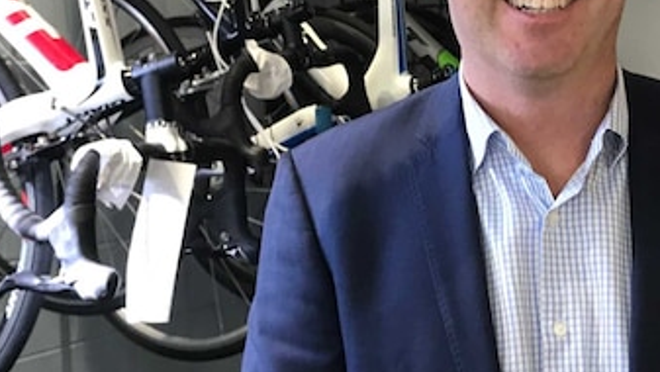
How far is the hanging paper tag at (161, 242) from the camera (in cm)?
158.8
